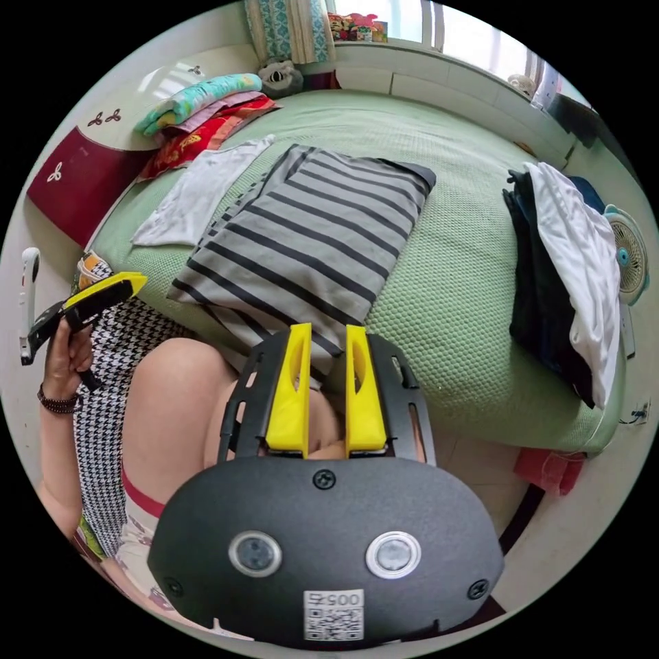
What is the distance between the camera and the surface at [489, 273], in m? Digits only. 0.210
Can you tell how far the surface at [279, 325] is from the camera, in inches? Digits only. 8.4
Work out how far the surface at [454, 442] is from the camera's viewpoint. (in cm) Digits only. 55.6
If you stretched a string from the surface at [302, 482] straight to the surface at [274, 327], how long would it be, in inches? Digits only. 7.5
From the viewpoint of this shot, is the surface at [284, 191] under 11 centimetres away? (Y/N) N
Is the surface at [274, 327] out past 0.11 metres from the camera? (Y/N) Y
